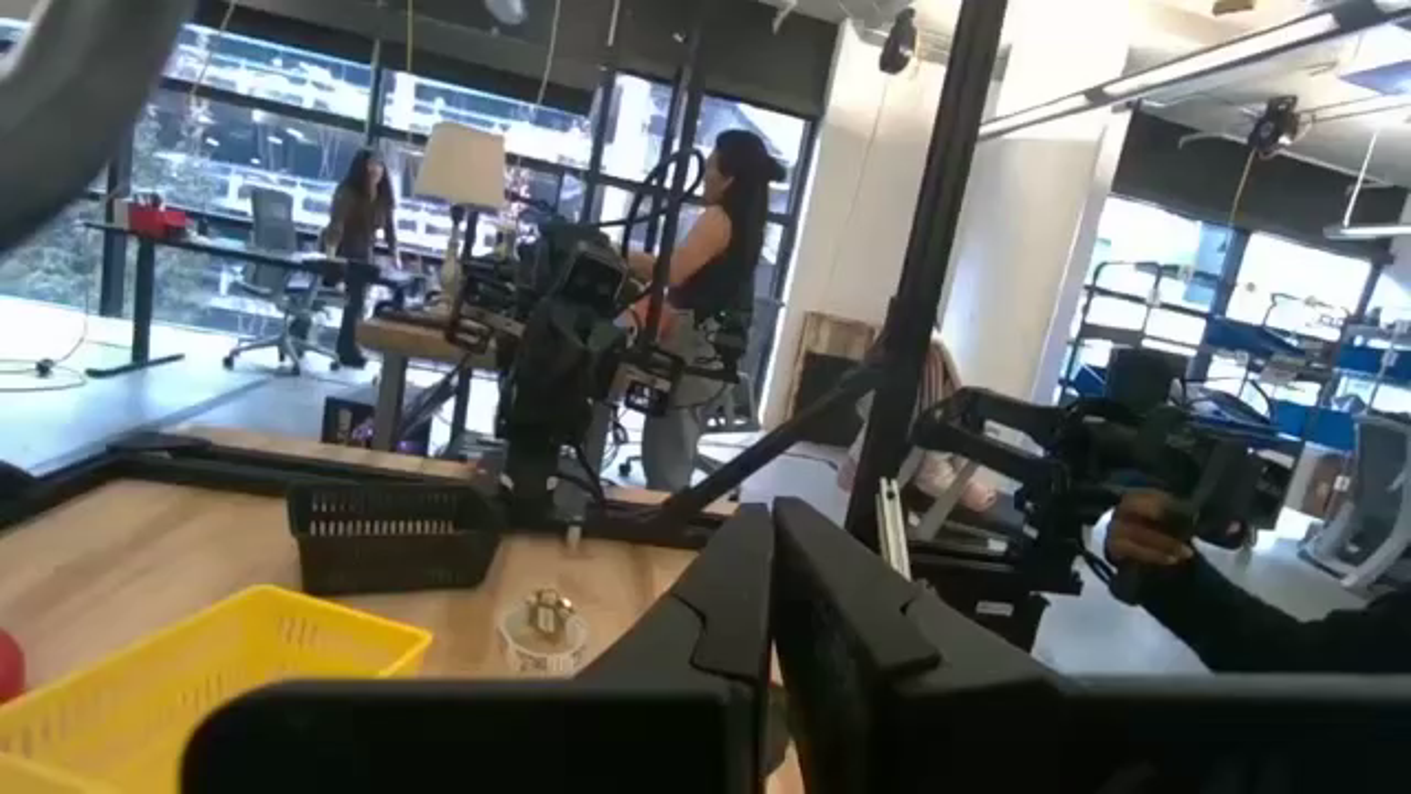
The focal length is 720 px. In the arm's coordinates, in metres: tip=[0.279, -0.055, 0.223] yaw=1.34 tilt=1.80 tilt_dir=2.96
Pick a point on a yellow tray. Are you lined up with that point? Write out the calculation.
Yellow tray: at (100, 728)
Where the gripper would land if lowered vertically: below the picture
Gap right in the picture: about -0.246 m
Gap up in the picture: about 0.186 m
Picture right, in the arm's axes = (cos(yaw), sin(yaw)) = (cos(1.34), sin(1.34)) = (0.229, 0.973)
Picture up, in the arm's axes = (-sin(yaw), cos(yaw)) = (-0.973, 0.229)
Move = gap right * picture right + gap up * picture up = -0.246 * (0.229, 0.973) + 0.186 * (-0.973, 0.229) = (-0.237, -0.197) m
New position = tip + move = (0.279, -0.055) + (-0.237, -0.197) = (0.042, -0.252) m
Length of the move = sqrt((-0.237)^2 + (-0.197)^2) = 0.308 m
Lined up (within 0.02 m)? 0.308 >= 0.02, so no
